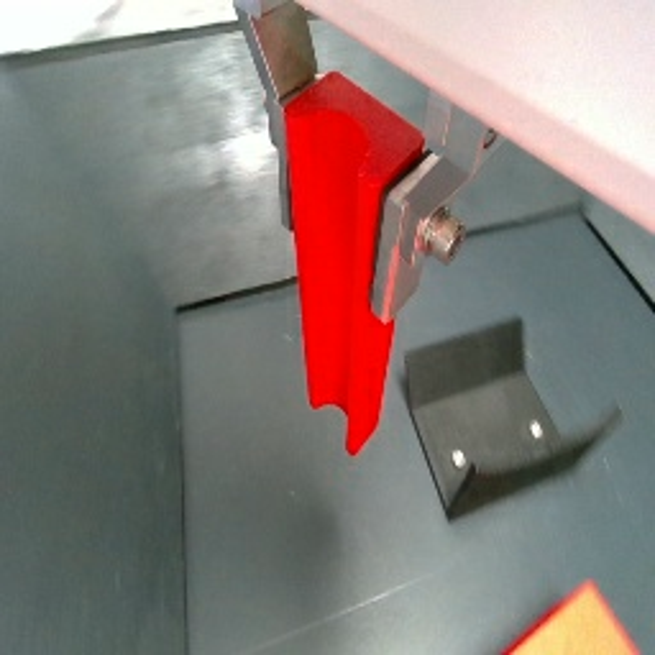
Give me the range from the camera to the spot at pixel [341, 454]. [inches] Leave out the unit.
13.8

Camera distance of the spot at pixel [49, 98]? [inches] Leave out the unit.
14.9

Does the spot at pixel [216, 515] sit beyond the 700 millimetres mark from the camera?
nope

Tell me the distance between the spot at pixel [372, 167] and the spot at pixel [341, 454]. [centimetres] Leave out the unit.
25.9

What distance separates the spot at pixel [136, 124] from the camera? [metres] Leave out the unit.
0.395

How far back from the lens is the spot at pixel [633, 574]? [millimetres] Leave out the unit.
304

